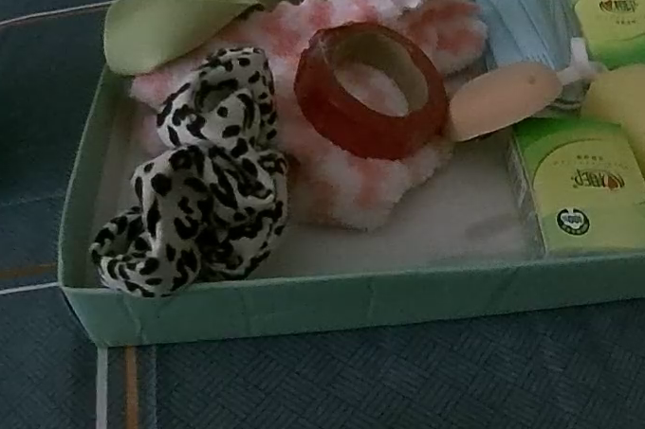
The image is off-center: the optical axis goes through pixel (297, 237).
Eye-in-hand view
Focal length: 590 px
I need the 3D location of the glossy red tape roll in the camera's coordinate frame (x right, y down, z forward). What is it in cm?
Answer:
(1.6, -4.4, 18.2)
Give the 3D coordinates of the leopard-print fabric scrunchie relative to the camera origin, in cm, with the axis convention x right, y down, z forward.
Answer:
(-2.6, -1.4, 14.5)
